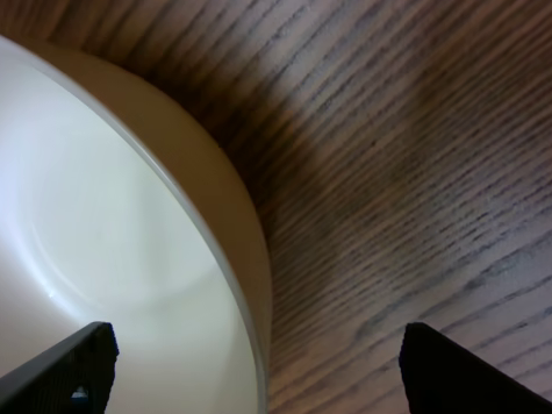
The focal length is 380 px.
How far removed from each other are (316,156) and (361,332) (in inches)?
3.10

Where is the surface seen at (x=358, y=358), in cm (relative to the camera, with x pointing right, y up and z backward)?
(3.6, -6.7, -16.8)

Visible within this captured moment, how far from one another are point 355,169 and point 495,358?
9.5 cm

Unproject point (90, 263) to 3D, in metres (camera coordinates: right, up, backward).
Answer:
(-0.084, -0.025, -0.165)

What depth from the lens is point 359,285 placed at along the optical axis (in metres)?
0.15

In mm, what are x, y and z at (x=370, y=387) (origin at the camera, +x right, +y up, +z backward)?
(43, -82, -173)

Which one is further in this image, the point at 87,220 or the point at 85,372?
the point at 87,220

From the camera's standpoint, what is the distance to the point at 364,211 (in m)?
0.14

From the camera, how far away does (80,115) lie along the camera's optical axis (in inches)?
5.30

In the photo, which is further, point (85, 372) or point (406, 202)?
point (406, 202)

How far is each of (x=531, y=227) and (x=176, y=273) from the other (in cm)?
13.3

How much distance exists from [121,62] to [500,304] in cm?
16.9

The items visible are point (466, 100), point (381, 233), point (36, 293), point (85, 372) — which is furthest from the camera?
point (36, 293)

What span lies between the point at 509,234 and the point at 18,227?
0.20 meters

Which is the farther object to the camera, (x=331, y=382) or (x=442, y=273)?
(x=331, y=382)

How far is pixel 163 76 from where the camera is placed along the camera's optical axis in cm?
13.9

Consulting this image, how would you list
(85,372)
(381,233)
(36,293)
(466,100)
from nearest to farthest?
1. (85,372)
2. (466,100)
3. (381,233)
4. (36,293)

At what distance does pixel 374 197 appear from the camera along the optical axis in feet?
0.46

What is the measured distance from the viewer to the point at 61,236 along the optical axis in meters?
0.16

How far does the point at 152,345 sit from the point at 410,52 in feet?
0.51

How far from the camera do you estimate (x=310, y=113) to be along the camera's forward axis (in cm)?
13.3

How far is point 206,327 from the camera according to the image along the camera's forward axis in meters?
0.16

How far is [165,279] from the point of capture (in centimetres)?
16.1
